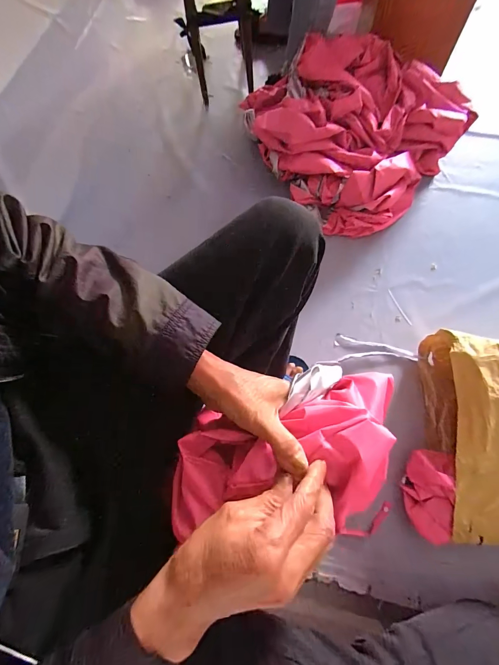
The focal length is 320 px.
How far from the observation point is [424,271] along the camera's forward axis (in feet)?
2.974

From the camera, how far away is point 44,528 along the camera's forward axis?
0.304 meters

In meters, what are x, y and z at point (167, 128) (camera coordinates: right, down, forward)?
(-0.315, -0.784, 1.223)

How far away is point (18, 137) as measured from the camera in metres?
1.215

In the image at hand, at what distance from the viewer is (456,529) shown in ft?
2.018

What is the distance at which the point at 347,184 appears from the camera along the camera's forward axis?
874 millimetres

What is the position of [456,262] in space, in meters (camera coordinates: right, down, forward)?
(0.591, -0.199, 0.905)

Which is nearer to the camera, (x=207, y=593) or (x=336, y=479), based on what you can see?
(x=207, y=593)

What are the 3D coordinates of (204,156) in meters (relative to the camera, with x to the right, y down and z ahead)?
(-0.165, -0.643, 1.163)

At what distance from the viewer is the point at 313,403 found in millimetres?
326

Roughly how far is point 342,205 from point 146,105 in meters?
0.958

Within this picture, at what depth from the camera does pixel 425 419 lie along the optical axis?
2.507 ft

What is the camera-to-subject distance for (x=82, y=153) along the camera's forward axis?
124.0cm

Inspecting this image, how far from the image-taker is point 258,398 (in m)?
0.323

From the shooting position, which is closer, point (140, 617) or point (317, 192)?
point (140, 617)

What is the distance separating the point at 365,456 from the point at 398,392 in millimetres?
582

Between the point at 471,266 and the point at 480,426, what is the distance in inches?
19.68

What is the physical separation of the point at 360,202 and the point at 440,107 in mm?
349

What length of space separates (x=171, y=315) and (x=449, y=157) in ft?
3.849

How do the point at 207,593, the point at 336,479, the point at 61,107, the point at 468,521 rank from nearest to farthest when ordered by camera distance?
the point at 207,593 < the point at 336,479 < the point at 468,521 < the point at 61,107

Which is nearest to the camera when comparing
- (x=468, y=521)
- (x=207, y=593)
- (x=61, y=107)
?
(x=207, y=593)

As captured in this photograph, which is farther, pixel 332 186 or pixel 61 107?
pixel 61 107

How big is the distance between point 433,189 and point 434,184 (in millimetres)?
26
